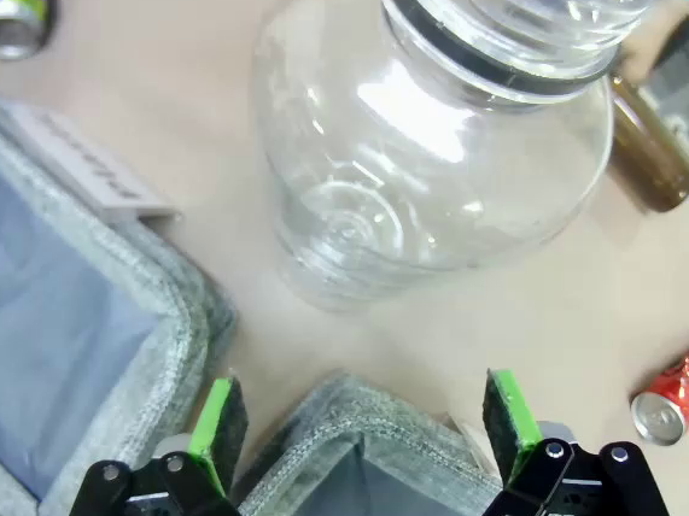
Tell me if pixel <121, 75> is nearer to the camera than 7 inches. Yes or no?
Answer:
no
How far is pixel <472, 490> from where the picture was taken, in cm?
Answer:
23 centimeters
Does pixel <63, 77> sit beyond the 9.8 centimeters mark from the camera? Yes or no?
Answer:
yes
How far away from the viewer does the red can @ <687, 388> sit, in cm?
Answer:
24 centimeters
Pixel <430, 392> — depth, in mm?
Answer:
252 millimeters
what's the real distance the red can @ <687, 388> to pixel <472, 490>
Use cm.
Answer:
18 centimeters
